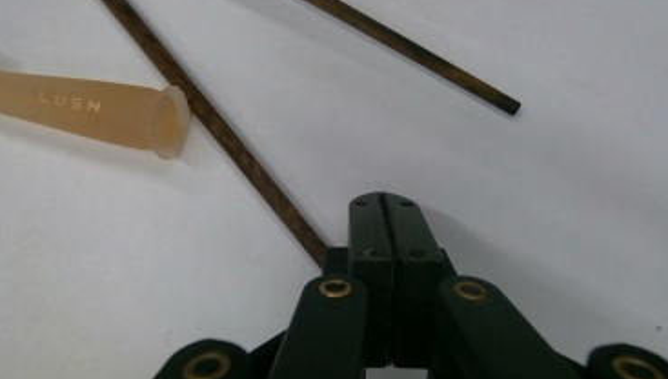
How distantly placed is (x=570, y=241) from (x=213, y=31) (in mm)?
135

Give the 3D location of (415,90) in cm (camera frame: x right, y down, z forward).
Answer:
(2.7, -3.3, 13.2)

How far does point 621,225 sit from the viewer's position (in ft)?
0.38

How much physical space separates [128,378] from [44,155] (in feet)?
0.23

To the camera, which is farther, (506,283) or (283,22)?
(283,22)

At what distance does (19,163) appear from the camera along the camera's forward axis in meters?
0.12

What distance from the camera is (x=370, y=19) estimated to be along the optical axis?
0.14 metres

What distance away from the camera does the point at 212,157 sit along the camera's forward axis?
0.12 meters

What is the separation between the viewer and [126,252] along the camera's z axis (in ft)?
0.36

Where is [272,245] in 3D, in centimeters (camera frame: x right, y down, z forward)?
(-1.7, 1.6, 11.1)

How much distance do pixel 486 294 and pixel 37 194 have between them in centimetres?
12.5

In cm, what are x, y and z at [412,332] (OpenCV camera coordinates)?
(1.5, 2.8, 7.5)

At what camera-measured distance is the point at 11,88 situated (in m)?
0.12

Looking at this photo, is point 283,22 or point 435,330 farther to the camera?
point 283,22

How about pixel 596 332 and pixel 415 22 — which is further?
pixel 415 22

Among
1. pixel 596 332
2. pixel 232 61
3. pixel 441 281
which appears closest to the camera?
pixel 441 281

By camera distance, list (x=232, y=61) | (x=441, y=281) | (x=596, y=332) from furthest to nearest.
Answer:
(x=232, y=61), (x=596, y=332), (x=441, y=281)

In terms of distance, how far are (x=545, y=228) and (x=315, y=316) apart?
8.7 centimetres

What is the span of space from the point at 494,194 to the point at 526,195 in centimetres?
1.0

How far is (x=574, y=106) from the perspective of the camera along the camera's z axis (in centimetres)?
12.9

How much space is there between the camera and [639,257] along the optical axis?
0.11 m

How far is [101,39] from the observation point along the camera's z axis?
138 mm

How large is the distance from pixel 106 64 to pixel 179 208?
2.41 inches
